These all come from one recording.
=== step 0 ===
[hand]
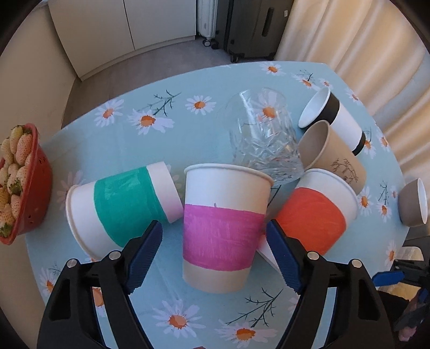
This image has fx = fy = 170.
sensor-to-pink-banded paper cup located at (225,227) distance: 102 millimetres
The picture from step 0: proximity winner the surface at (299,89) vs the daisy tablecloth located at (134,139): the daisy tablecloth located at (134,139)
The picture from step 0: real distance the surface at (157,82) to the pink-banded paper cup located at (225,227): 249 millimetres
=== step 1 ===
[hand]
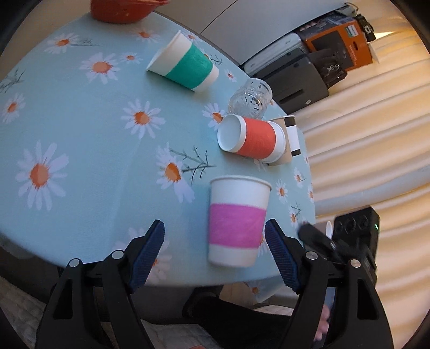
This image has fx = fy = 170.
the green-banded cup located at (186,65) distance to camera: 177 millimetres
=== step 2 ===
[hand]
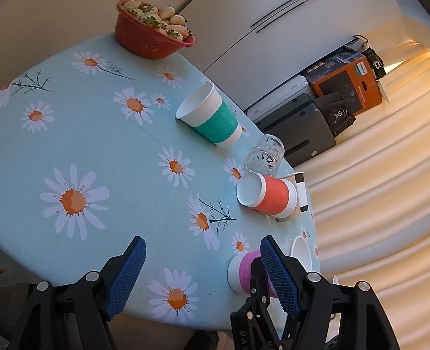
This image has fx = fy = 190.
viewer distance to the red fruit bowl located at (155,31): 226 millimetres
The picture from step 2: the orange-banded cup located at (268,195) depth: 276 millimetres
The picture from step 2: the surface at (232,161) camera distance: 342 millimetres
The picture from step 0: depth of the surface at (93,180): 168 millimetres
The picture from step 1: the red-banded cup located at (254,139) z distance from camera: 219 millimetres
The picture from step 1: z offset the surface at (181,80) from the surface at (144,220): 52 millimetres
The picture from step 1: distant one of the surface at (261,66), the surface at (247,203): the surface at (261,66)
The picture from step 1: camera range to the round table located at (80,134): 120 millimetres
